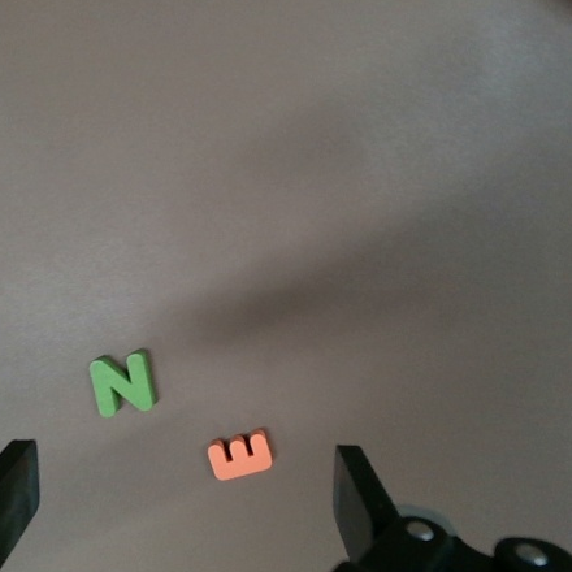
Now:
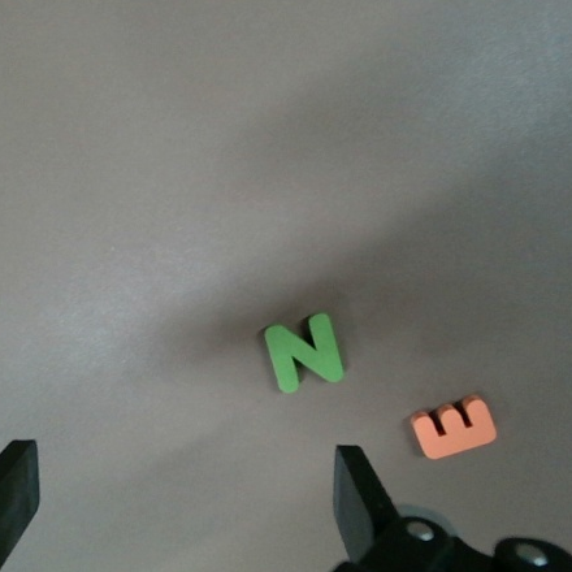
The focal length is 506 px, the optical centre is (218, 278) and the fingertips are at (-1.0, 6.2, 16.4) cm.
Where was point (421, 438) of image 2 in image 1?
[213, 463]
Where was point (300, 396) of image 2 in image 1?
[116, 421]
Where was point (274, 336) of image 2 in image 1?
[97, 369]
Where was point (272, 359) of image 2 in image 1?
[94, 388]
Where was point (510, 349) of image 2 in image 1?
[290, 393]
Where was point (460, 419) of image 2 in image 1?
[245, 448]
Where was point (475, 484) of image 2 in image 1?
[255, 503]
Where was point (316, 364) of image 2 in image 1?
[130, 395]
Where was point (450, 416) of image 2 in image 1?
[237, 446]
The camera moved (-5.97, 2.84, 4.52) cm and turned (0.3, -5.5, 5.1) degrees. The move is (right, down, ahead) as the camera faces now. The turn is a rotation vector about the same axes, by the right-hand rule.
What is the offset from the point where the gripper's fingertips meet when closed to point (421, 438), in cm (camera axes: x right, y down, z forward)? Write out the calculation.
Same point in image 1: (213, 463)
Lens distortion: small
With the camera's turn undone = (213, 463) rotated by (-0.3, 5.5, -5.1) degrees = (278, 465)
Shift in x = 278 - 421 = -143 px
Pixels from centre = 278 - 218 = 60 px
Depth = (focal length * move right - pixels from centre * move ahead) / shift = (506 * (-5.97) - 60 * 4.52) / (-143) = (-3020.82 - 271.2) / (-143) = -3292.02 / (-143) = 23.0 cm
Right of the camera = (x - centre x) * depth / focal length = (421 - 218) * 23.0 / 506 = 9.2 cm
Down from the camera = (y - centre y) * depth / focal length = (438 - 278) * 23.0 / 506 = 7.3 cm
From the fingertips = (right, down, depth) - fingertips = (9.2, 7.3, 23.0) - (-1.0, 6.2, 16.4) = (10.2, 1.1, 6.6) cm
Between the fingers? no
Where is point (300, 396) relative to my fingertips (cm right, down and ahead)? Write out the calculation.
Same point in image 1: (116, 421)
Lens distortion: small
With the camera's turn undone = (116, 421) rotated by (-0.3, 5.5, -5.1) degrees = (179, 428)
Shift in x = 179 - 300 = -121 px
Pixels from centre = 179 - 218 = -39 px
Depth = (focal length * move right - pixels from centre * move ahead) / shift = (506 * (-5.97) - (-39) * 4.52) / (-121) = (-3020.82 - (-176.28)) / (-121) = -2844.54 / (-121) = 23.5 cm
Right of the camera = (x - centre x) * depth / focal length = (300 - 218) * 23.5 / 506 = 3.8 cm
Down from the camera = (y - centre y) * depth / focal length = (396 - 278) * 23.5 / 506 = 5.5 cm
From the fingertips = (right, down, depth) - fingertips = (3.8, 5.5, 23.5) - (-1.0, 6.2, 16.4) = (4.8, -0.7, 7.1) cm
Between the fingers? no
